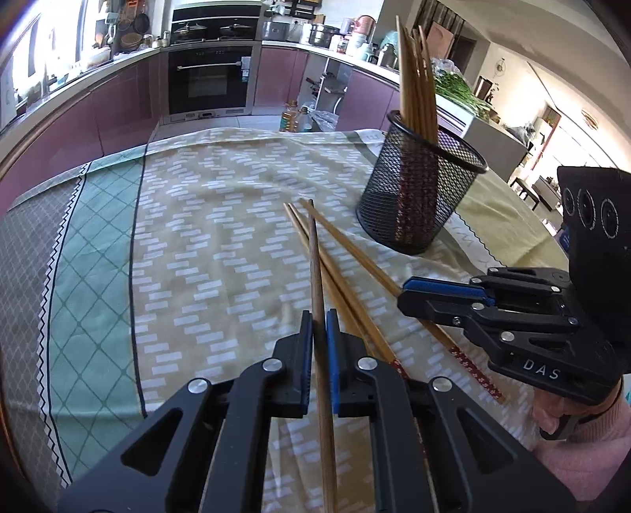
The photo places the point at (181, 327) at a depth of 12 centimetres.
The point at (166, 356) has a depth from the camera of 11 centimetres.
The point at (211, 249) lies at roughly 16 centimetres from the camera.
Measured from the camera, the point at (336, 376) is 8 centimetres away.
